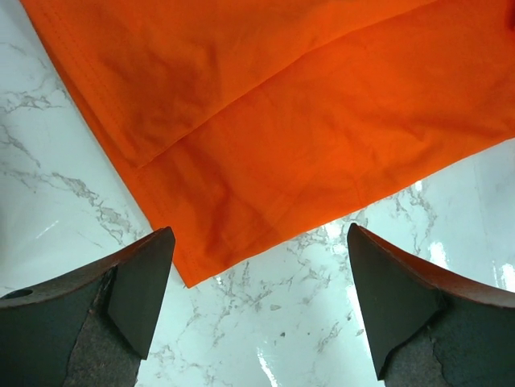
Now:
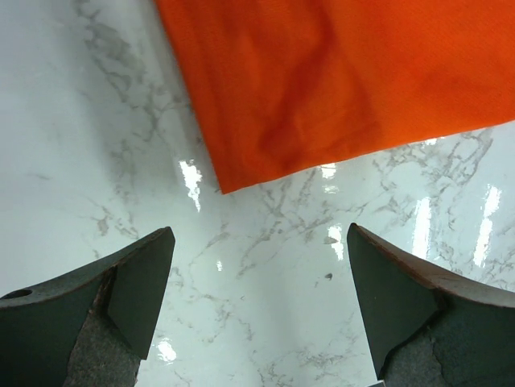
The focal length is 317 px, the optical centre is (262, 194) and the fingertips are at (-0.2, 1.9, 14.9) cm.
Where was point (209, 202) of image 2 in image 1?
[181, 295]
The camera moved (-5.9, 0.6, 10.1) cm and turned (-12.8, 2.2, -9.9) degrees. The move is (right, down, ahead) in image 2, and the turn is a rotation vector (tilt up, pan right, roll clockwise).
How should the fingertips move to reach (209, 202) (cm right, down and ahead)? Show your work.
Same point in image 1: (181, 295)
Lens distortion: small
Without the rotation = (181, 295) rotated by (12.8, -2.2, 9.9) degrees = (162, 206)
Disparity in x = 162 − 209 = -47 px
Pixels from centre = 162 − 262 = -100 px
Depth = (focal length × move right − pixels from centre × move ahead) ÷ disparity = (317 × (-5.9) − (-100) × 10.1) ÷ (-47) = (-1870.3 − (-1010)) ÷ (-47) = -860.3 ÷ (-47) = 18.3 cm
Right of the camera = (x − centre x) × depth ÷ focal length = (209 − 262) × 18.3 ÷ 317 = -3.1 cm
Down from the camera = (y − centre y) × depth ÷ focal length = (202 − 194) × 18.3 ÷ 317 = 0.5 cm
Offset = (right, down, depth) − fingertips = (-3.1, 0.5, 18.3) − (-0.2, 1.9, 14.9) = (-2.9, -1.4, 3.4) cm
Is that point where the fingertips would close? no
